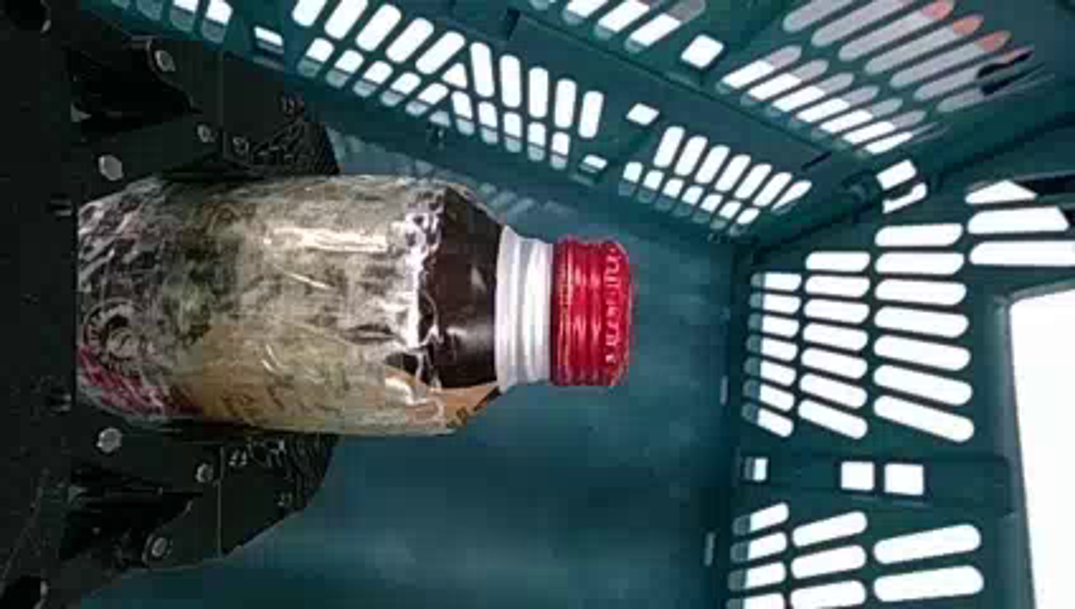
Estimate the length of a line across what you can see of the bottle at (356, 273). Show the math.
Real size ≈ 6.6 cm
Edges: (356, 178), (356, 432)
Size in the image = 432 − 178 = 254 px
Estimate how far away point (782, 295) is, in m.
0.317
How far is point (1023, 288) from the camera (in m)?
0.204
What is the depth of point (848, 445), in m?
0.251
